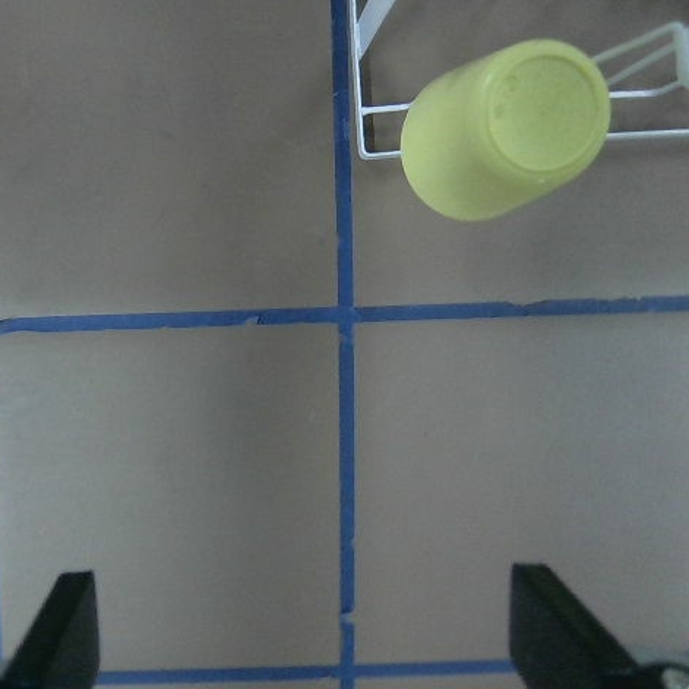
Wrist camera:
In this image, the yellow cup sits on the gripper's right.
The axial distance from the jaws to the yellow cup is 12 cm.
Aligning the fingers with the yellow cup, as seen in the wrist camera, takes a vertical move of 13 cm up.
